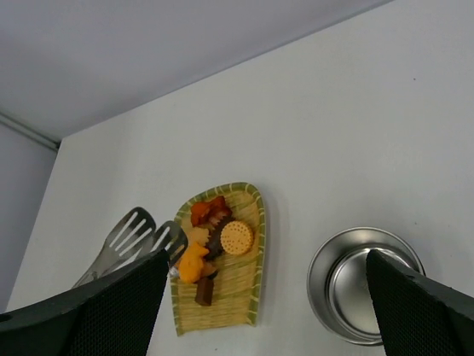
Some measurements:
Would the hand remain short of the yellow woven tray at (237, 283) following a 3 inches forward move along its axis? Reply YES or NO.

YES

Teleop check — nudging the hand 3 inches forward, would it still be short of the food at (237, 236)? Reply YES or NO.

YES

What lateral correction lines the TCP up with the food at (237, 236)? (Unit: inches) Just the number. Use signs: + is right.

-1.8

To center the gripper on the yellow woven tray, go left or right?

left

